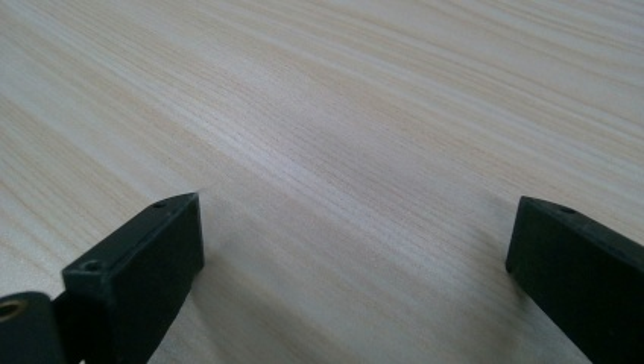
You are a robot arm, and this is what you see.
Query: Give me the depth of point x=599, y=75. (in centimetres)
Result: 13.4 centimetres
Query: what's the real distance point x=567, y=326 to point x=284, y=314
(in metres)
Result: 0.066 metres
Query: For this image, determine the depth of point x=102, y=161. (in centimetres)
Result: 11.6 centimetres
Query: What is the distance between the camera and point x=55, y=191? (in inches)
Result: 4.3 inches
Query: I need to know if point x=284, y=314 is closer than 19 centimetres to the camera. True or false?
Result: True
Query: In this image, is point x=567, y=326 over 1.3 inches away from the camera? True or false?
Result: True
